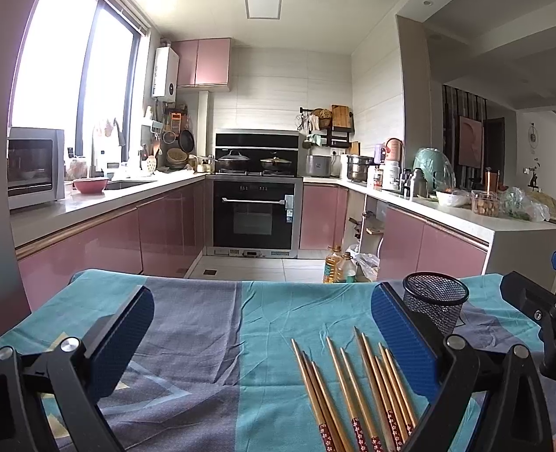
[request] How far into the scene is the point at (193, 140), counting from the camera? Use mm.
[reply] around 2766 millimeters
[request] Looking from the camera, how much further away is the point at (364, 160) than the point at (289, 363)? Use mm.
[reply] around 1835 millimeters
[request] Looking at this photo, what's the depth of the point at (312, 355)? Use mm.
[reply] around 303 millimeters
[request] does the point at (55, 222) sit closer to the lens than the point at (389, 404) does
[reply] no
